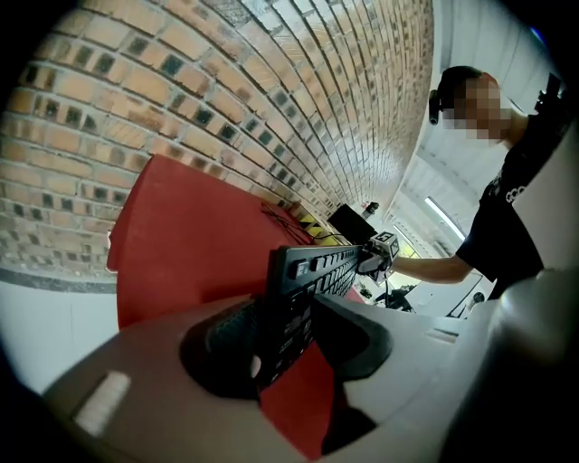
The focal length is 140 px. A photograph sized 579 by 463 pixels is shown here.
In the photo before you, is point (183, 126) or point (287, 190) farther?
point (287, 190)

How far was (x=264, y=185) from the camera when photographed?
0.55 m

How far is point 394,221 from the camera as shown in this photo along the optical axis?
504.2cm

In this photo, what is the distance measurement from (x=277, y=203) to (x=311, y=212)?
18.9 centimetres

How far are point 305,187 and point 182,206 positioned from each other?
612mm

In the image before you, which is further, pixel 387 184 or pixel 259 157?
pixel 387 184

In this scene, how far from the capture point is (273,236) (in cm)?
39.0

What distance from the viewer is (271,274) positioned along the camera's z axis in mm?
77

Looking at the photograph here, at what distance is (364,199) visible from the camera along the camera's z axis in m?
1.54

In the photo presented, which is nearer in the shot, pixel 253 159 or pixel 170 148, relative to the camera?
pixel 170 148

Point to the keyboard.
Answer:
[312, 270]

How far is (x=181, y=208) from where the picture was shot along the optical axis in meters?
0.20

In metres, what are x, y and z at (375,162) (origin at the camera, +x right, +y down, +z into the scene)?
(0.747, -0.570, 0.989)

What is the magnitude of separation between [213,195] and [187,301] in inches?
10.45

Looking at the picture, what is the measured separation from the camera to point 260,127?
1.180 ft

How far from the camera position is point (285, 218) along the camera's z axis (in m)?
0.60

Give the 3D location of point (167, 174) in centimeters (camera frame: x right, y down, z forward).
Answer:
(-26.3, -11.7, 22.9)

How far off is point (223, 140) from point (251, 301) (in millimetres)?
422
